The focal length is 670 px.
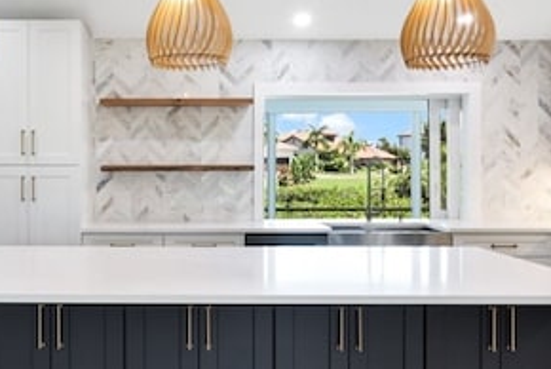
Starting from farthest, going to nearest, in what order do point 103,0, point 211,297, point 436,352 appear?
point 103,0
point 436,352
point 211,297

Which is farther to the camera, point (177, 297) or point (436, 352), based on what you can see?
point (436, 352)

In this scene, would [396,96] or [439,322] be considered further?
[396,96]

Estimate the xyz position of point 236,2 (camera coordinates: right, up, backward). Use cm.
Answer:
(-29, 128, -471)

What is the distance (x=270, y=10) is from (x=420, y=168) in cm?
200

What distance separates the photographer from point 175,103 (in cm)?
500

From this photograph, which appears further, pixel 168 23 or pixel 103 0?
pixel 103 0

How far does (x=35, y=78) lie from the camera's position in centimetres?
441

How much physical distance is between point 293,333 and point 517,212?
3.52m

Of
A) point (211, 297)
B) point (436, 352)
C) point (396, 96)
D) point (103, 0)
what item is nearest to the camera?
point (211, 297)

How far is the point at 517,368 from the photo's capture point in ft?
8.96

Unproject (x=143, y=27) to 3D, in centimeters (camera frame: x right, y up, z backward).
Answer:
(-100, 119, -493)

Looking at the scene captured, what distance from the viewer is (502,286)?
8.43 ft

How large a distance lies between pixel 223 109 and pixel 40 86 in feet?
4.83

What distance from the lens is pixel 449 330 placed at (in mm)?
2703

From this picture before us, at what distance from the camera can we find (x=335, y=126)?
5953 mm

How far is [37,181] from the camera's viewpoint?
4438mm

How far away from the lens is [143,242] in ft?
15.2

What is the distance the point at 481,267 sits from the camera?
119 inches

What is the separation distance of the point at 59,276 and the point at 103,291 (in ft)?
1.28

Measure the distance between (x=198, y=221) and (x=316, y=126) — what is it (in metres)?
1.40

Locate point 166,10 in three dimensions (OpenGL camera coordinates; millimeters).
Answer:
(-431, 680, -2563)

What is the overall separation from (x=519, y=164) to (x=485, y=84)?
68 centimetres
